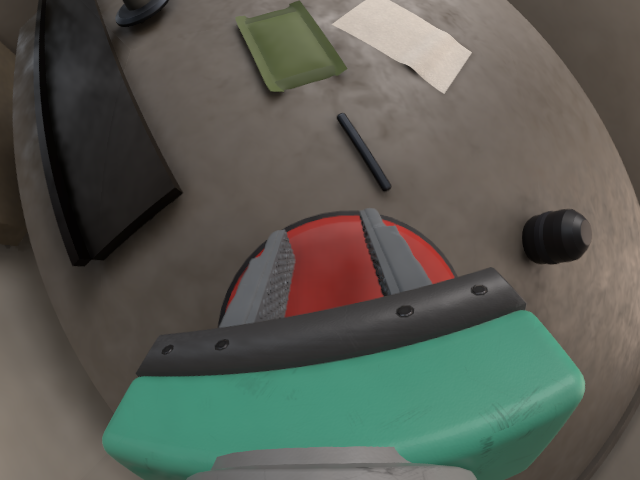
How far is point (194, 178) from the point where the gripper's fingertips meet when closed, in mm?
200

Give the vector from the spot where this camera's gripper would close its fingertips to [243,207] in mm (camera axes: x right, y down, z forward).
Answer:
(-88, -33, 114)

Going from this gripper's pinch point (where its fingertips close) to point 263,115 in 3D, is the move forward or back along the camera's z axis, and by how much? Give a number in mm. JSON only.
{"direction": "forward", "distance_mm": 128}

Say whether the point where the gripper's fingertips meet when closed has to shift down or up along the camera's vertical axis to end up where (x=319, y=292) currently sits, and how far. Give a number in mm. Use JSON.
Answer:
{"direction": "down", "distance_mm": 39}

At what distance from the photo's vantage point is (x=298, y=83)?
0.32 m

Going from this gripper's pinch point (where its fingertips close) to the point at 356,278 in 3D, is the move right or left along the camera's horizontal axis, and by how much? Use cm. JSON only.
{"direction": "right", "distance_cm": 2.2}

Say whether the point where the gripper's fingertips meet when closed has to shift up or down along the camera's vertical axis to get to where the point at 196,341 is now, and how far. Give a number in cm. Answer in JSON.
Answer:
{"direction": "down", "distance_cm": 3.3}

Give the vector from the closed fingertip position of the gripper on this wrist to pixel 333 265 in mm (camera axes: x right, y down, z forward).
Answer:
(5, 20, 10)

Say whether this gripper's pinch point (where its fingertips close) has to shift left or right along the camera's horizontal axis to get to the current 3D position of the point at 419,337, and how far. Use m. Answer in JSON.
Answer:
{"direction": "right", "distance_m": 0.018}

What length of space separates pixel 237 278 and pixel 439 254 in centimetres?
16.0

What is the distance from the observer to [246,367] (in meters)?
0.06

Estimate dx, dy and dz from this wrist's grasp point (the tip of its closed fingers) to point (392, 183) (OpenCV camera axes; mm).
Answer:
(81, -64, 131)

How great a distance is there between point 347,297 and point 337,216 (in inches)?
2.37

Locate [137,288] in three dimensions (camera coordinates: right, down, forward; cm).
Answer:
(-21.6, 5.7, 28.0)

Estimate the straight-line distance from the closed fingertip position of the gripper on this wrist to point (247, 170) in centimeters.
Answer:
16.6

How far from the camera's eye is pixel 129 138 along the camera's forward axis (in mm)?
272

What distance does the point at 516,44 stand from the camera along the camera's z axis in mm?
377

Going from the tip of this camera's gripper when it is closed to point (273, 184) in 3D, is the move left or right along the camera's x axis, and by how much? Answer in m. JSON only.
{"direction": "left", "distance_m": 0.056}

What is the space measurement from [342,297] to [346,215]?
0.06 m

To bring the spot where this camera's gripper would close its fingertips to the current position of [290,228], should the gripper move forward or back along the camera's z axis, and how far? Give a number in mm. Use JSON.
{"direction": "forward", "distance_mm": 22}
